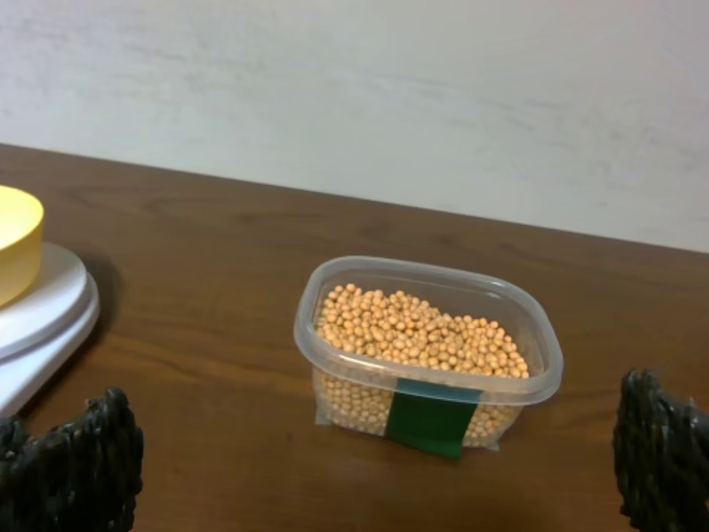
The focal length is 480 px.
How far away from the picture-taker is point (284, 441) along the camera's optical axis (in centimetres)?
29.1

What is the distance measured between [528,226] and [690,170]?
206 mm

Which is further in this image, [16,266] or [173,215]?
[173,215]

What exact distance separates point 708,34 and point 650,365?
37.8 cm

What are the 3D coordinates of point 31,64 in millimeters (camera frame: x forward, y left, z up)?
(566, 379, 237)

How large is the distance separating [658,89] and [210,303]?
1.780 ft

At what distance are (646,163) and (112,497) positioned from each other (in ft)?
2.17

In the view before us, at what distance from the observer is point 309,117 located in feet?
1.89

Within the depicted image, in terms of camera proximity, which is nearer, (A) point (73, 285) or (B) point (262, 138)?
(A) point (73, 285)

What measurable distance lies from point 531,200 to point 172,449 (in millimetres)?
510

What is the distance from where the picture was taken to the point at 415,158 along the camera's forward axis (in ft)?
1.95

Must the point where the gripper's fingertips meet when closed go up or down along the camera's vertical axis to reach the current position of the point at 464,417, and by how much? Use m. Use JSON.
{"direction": "down", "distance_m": 0.051}

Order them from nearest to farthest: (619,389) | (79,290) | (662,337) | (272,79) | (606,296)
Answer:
(79,290)
(619,389)
(662,337)
(606,296)
(272,79)

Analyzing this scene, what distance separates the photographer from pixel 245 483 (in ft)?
0.86

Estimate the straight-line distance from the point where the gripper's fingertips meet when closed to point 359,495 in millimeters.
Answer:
194

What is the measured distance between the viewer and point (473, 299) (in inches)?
13.62

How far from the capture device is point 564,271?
537 millimetres

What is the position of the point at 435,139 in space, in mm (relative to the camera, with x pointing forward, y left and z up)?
(582, -99, 154)

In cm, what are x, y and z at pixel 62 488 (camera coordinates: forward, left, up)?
(7.7, 4.6, -3.5)

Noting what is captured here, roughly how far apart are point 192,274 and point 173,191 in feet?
0.61

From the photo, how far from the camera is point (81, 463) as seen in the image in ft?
0.27

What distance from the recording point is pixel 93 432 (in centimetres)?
8.5

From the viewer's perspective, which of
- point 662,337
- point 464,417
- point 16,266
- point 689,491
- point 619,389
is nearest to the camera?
point 689,491

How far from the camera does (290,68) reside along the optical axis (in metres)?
0.55

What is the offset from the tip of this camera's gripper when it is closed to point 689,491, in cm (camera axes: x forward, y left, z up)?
(-2.7, -4.6, 0.2)

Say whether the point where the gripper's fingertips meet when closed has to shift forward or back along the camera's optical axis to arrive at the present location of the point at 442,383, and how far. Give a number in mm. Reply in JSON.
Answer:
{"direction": "forward", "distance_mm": 153}
